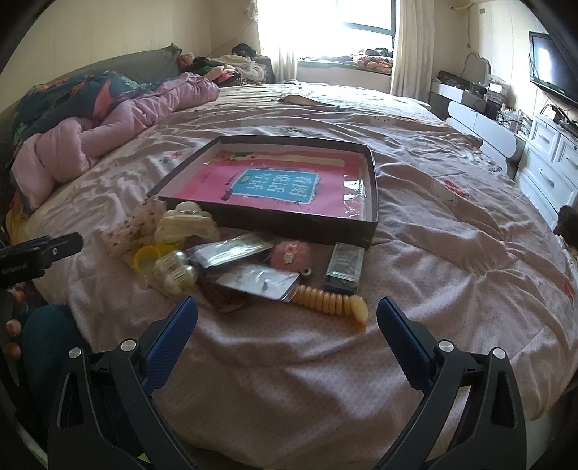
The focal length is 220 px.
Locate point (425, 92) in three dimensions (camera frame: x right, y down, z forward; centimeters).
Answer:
(171.2, -179.5, 190.0)

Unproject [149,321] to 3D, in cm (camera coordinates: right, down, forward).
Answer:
(-12.9, 7.9, 16.9)

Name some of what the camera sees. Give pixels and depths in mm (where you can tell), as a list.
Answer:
- yellow ring [141, 255]
- pearl clip [176, 274]: 181 mm
- orange spiral band [328, 300]
- TV [552, 68]
- pink fluffy clip [289, 255]: 199 mm
- shallow dark box [300, 220]: 227 mm

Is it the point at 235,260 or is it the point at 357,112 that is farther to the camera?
the point at 357,112

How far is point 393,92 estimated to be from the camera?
2.02 m

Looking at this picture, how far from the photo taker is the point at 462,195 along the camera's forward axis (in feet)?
0.99

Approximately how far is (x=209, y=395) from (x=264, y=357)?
5.5cm

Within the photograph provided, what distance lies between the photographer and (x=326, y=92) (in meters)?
1.09

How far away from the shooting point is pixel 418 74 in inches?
68.82

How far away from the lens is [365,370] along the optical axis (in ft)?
0.45

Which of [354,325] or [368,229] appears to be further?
[368,229]

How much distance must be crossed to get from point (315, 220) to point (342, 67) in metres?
2.91

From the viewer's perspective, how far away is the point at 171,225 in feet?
0.71

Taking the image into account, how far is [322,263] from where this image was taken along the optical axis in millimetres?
223

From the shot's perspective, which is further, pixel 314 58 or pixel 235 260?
pixel 314 58

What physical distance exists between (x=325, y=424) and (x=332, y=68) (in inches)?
121.90

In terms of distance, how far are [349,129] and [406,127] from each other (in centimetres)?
23.3

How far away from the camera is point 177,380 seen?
0.14 m
